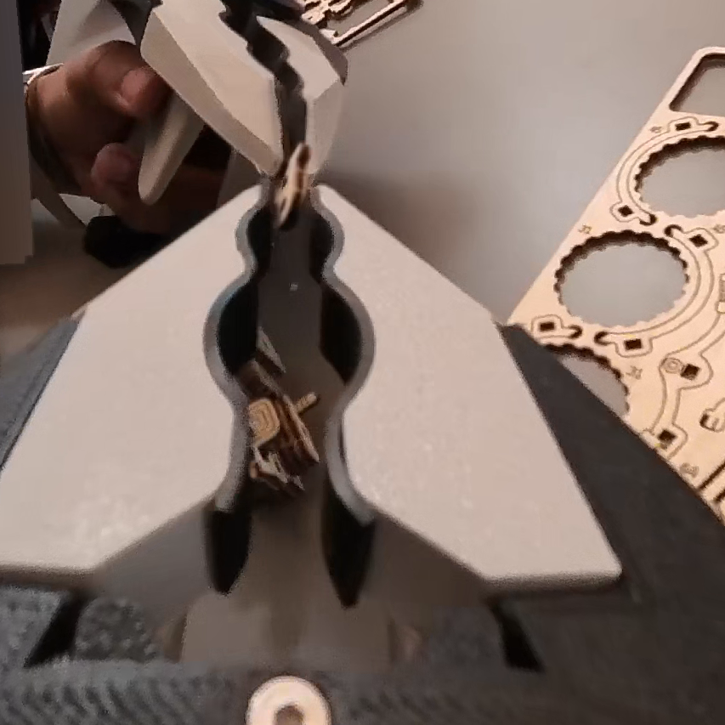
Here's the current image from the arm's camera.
Say which is nearer to the lens: the surface at x=452, y=350 or the surface at x=314, y=64.
=> The surface at x=452, y=350.
Straight-line distance, the surface at x=698, y=569 to the surface at x=639, y=165?
=> 174 mm.
How much farther than the surface at x=698, y=569 is the surface at x=622, y=270 from the camera?
=> 129 mm.
How much distance separates the camera from the surface at x=87, y=448?
=> 75 mm.
Distance of the surface at x=639, y=165 from camera < 300 mm?
=> Yes.
How far into the scene is the surface at x=128, y=720, counting from the camera?
=> 54 mm.
